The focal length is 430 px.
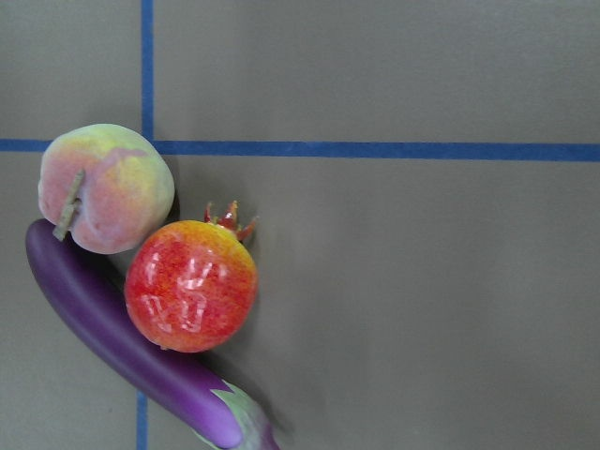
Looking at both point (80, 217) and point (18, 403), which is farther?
point (18, 403)

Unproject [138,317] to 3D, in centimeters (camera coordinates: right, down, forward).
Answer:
(-9.3, 5.4, 25.0)

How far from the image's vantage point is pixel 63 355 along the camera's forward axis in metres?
0.355

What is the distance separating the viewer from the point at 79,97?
0.333 meters

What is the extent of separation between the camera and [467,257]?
263 mm

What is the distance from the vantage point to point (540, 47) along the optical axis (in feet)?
0.805

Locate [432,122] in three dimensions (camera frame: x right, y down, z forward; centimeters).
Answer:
(8.1, -6.2, 26.3)

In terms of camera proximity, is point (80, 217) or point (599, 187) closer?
point (599, 187)

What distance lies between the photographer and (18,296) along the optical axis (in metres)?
0.365

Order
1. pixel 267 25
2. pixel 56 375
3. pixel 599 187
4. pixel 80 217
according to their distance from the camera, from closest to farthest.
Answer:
pixel 599 187 < pixel 80 217 < pixel 267 25 < pixel 56 375

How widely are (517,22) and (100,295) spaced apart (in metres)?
0.318

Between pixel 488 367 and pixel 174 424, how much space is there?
22.9cm

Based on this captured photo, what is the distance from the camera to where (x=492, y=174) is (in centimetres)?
25.6

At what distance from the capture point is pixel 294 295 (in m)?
0.294

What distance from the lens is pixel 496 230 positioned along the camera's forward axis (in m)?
0.258

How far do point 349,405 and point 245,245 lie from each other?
0.422 feet

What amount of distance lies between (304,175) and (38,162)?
0.223 meters

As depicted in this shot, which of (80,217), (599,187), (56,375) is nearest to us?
(599,187)

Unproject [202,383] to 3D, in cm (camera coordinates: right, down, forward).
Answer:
(-6.3, 10.4, 28.1)

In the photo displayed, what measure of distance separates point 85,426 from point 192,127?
0.846 feet

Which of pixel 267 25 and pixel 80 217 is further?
pixel 267 25

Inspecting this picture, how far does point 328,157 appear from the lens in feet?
0.925

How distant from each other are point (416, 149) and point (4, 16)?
0.346 metres
